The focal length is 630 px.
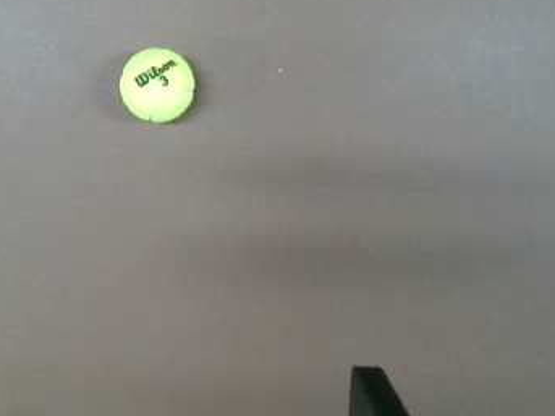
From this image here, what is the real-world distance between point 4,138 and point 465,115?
18.41 inches

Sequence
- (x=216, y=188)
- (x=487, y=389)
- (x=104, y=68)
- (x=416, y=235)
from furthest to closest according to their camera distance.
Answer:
(x=487, y=389) → (x=416, y=235) → (x=216, y=188) → (x=104, y=68)

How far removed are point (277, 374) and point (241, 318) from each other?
0.074 m

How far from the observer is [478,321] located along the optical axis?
27.90 inches

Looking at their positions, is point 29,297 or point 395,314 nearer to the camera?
point 29,297

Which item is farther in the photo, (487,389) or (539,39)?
(487,389)

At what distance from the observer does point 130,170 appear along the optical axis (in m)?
0.617

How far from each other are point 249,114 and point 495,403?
41.8 centimetres

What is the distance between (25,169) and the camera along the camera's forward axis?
0.599 metres

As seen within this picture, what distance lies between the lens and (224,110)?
622mm

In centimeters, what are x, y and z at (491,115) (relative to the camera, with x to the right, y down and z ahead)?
(21.8, -9.6, 66.9)

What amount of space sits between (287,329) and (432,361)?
16.4 cm

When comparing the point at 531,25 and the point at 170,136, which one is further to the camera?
the point at 531,25

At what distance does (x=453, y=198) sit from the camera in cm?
67.9

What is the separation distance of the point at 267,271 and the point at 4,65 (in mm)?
336

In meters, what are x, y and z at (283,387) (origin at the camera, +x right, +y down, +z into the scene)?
(0.005, 0.190, 0.686)

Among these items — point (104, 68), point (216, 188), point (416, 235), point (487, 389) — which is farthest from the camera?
point (487, 389)

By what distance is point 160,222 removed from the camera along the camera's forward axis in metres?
0.632

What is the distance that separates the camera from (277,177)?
0.643 meters

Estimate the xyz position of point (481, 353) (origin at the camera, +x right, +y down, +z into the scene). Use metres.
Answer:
(0.217, 0.156, 0.716)

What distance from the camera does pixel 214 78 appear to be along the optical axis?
2.015 ft

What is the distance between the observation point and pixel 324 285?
0.673 m

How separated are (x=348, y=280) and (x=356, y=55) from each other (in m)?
0.232
